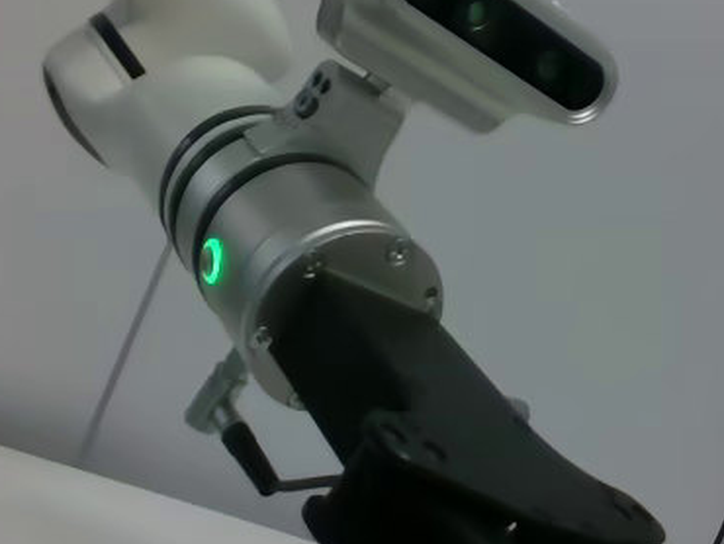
depth reading for the spot at (57, 208) ... 763 mm
point-to-point distance the spot at (116, 496)–the spot at (59, 139) ... 227 mm
the spot at (206, 49) ↔ the spot at (57, 208) distance ... 350 mm
the spot at (617, 380) z distance from camera ... 862 mm
depth at the spot at (206, 49) ... 442 mm
camera-to-spot at (116, 496) distance ... 762 mm
